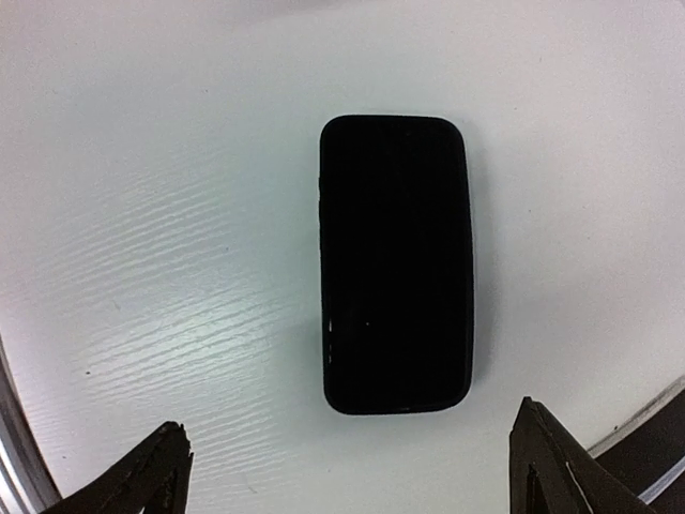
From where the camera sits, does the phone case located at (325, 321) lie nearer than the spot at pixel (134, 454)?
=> nope
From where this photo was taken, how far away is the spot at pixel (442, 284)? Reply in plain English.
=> Depth: 0.176 m.
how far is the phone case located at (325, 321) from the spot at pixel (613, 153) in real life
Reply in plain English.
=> That's roughly 0.222 m.
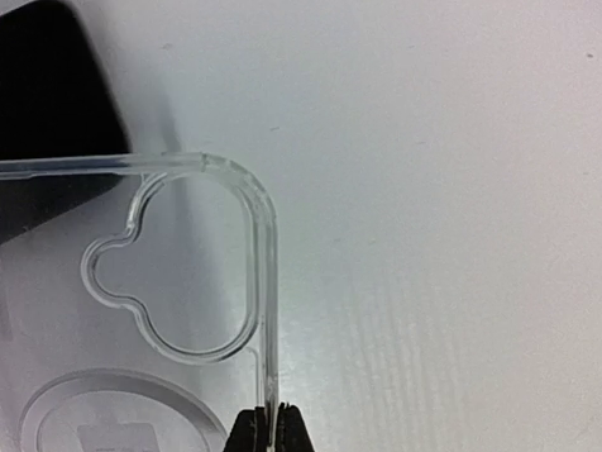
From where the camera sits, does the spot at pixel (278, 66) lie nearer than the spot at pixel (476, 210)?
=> yep
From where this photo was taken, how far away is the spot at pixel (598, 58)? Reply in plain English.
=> Depth: 0.222 m.
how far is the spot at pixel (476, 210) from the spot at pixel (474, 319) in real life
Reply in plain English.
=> That's roughly 0.050 m.
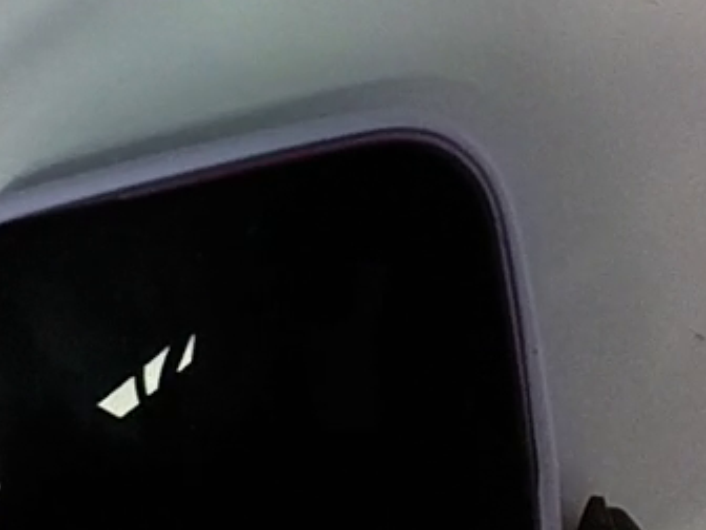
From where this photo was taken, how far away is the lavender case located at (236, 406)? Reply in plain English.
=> Depth: 0.081 m.
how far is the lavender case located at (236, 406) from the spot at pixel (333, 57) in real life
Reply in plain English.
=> That's roughly 0.046 m.
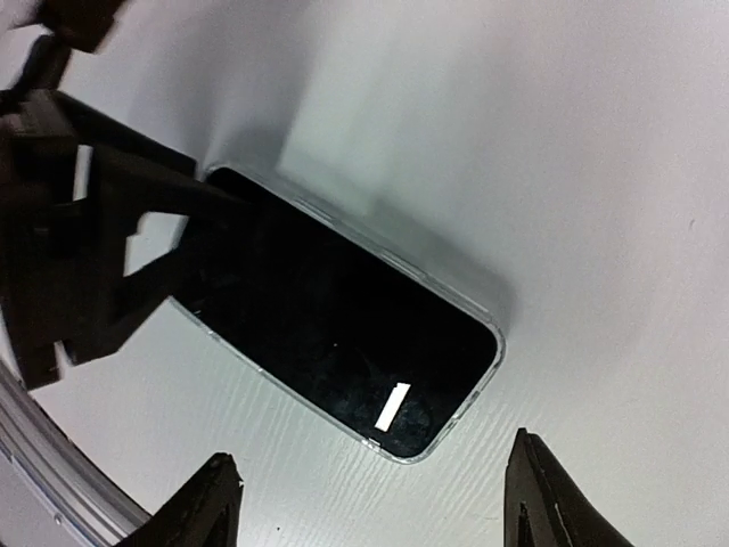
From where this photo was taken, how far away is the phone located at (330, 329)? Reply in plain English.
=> Depth: 0.162 m.
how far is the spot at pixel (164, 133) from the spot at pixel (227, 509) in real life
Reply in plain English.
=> That's roughly 0.185 m.
